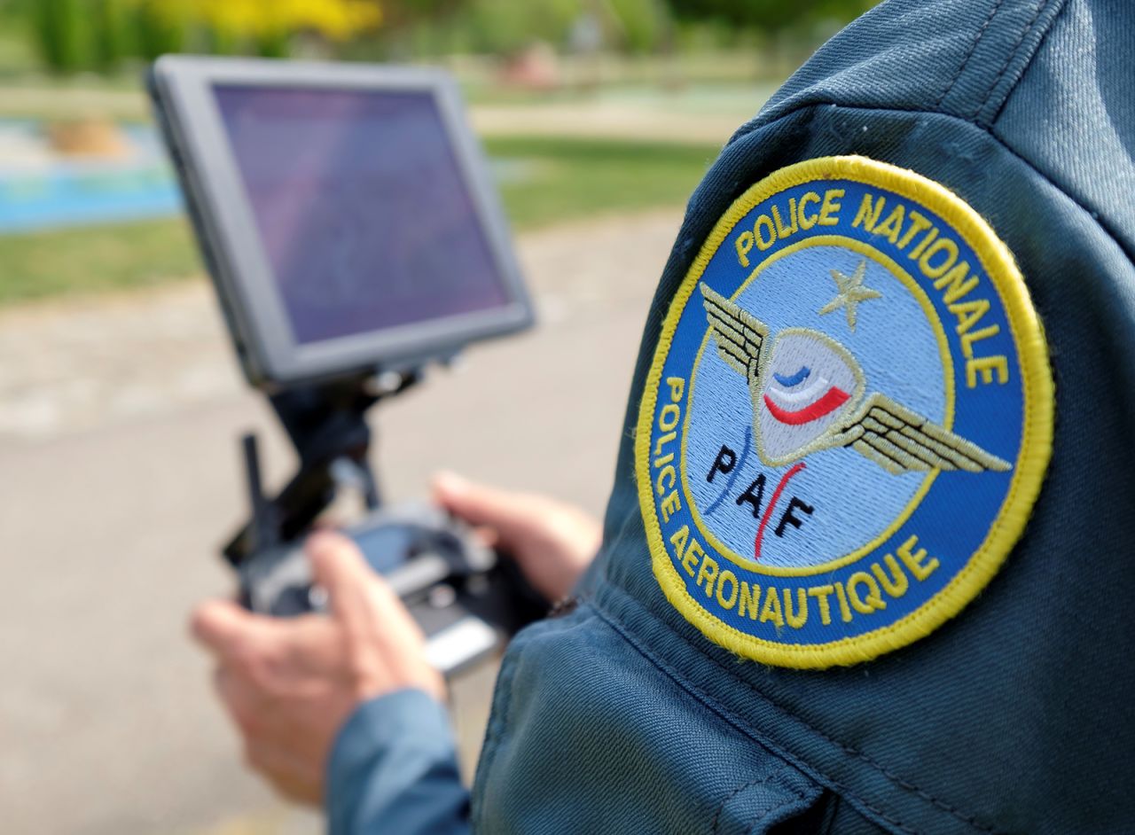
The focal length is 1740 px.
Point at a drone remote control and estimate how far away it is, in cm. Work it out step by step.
Pixel: (349, 305)
Edges: (295, 65), (441, 668)
Size in the image = √((441 − 295)² + (668 − 65)²) = 620 px
Actual size ≈ 25.0 cm
Depth = focal length × actual size ÷ size in the image = 1740 × 25.0 ÷ 620 = 70.2 cm
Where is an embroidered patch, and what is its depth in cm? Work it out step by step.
Pixel: (840, 416)
Edges: (786, 665), (899, 170)
Size in the image = √((899 − 786)² + (665 − 170)²) = 508 px
Actual size ≈ 10.0 cm
Depth = focal length × actual size ÷ size in the image = 1740 × 10.0 ÷ 508 = 34.3 cm
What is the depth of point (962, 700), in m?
0.331
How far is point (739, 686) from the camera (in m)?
0.364
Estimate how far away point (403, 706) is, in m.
0.541
